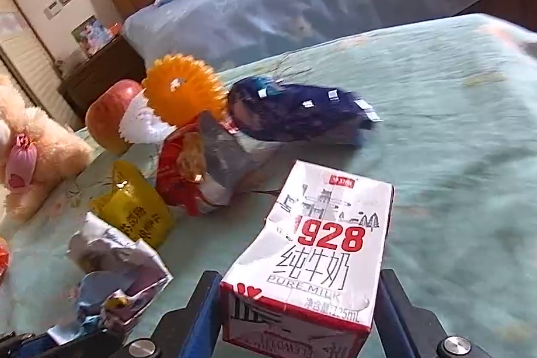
**Question:** Direction in the image for moving the yellow plastic packet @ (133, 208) to the beige teddy bear? Answer up or down.
**Answer:** up

**Question:** Seen from the camera, does the beige teddy bear appear farther or closer than the yellow plastic packet?
**Answer:** farther

**Question:** For the yellow plastic packet to end up at the dark blue foil wrapper, does it shift right or left?
**Answer:** right

**Question:** The dark blue foil wrapper wider than 70mm?
**Answer:** nope

**Question:** In the picture, would the beige teddy bear be moved right or left to get to the yellow plastic packet?
**Answer:** right

**Question:** To put the dark blue foil wrapper at the yellow plastic packet, which way in the frame must it move? Answer with up or down.
**Answer:** down

**Question:** would the dark blue foil wrapper travel farther from the camera or closer to it on its way to the beige teddy bear?
**Answer:** farther

